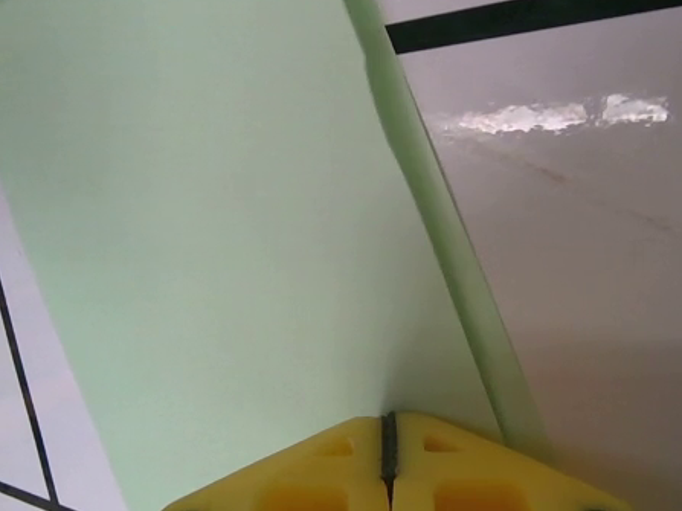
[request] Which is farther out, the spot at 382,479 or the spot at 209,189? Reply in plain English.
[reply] From the camera's viewpoint, the farther of the spot at 382,479 and the spot at 209,189 is the spot at 209,189.
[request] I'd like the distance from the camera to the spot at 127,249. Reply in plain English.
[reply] In camera coordinates, the spot at 127,249 has a depth of 0.119m.
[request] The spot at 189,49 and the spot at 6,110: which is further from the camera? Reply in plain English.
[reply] Between the spot at 189,49 and the spot at 6,110, the more distant from the lens is the spot at 6,110.
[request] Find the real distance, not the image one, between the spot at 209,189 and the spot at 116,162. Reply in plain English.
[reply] The spot at 209,189 and the spot at 116,162 are 0.023m apart.
